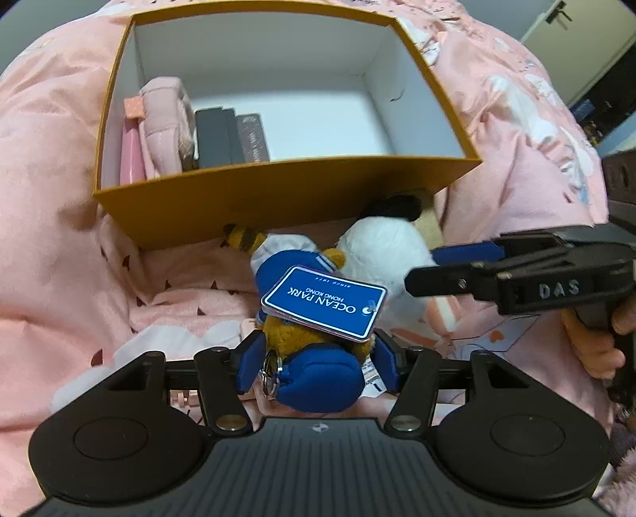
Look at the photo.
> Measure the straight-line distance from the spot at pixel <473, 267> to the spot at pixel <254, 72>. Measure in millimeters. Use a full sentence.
The spot at pixel <473, 267> and the spot at pixel <254, 72> sit about 332 millimeters from each other.
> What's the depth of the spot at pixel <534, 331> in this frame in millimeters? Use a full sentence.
Along the camera's viewing axis, the spot at pixel <534, 331> is 168 millimeters out.
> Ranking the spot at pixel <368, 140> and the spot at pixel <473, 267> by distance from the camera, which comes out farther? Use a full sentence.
Measured from the camera, the farther of the spot at pixel <368, 140> and the spot at pixel <473, 267> is the spot at pixel <368, 140>.
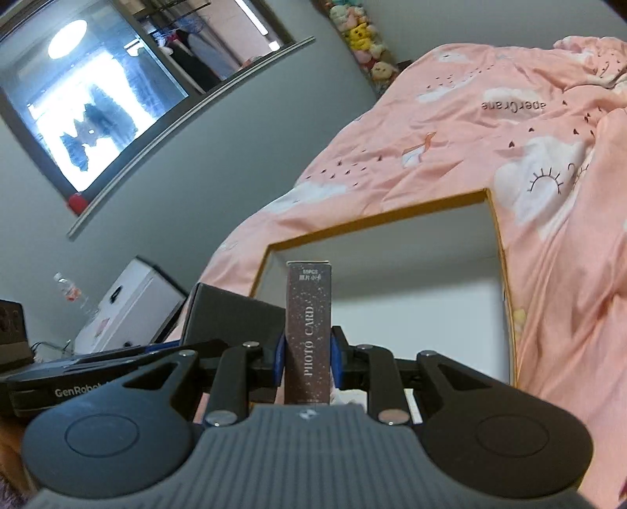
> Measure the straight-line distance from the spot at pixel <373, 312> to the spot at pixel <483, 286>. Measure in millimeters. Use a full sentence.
The spot at pixel <373, 312> and the spot at pixel <483, 286> sit about 148 millimeters from each other.
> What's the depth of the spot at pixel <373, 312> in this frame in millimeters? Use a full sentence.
Along the camera's viewing axis, the spot at pixel <373, 312> is 377 millimeters out.
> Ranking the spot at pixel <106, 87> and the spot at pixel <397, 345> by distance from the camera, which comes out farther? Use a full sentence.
Measured from the camera, the farther of the spot at pixel <106, 87> and the spot at pixel <397, 345> is the spot at pixel <106, 87>.
